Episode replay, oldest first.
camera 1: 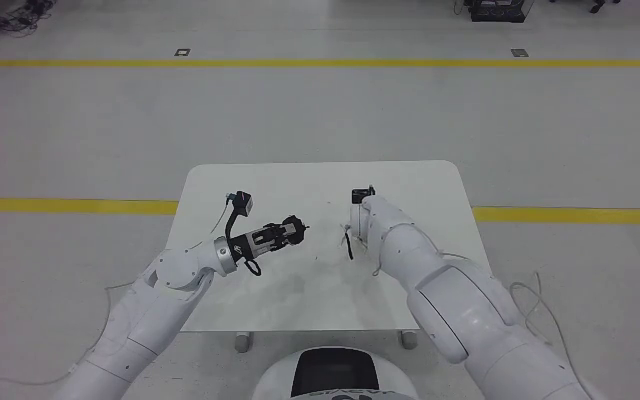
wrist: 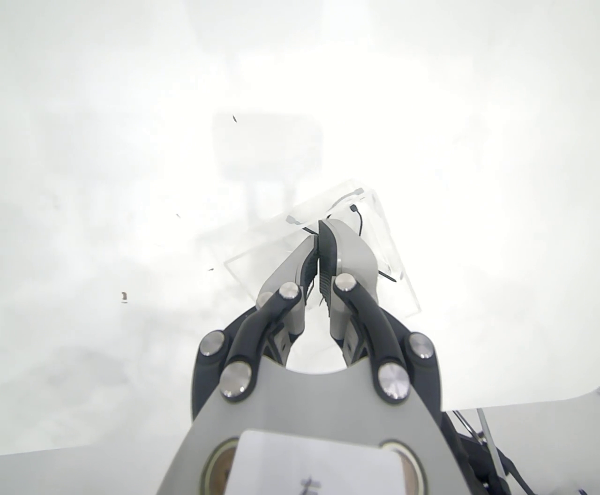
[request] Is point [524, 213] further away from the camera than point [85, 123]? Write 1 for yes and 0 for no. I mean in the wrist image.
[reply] 1
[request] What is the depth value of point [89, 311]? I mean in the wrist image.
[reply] Approx. 0.176 metres.
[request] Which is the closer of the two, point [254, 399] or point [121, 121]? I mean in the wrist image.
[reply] Point [254, 399].
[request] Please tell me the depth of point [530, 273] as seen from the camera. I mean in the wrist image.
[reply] Approx. 0.190 metres.
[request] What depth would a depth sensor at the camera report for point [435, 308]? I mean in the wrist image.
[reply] Approx. 0.200 metres.
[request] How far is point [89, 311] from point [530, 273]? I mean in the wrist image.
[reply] Approx. 0.387 metres.
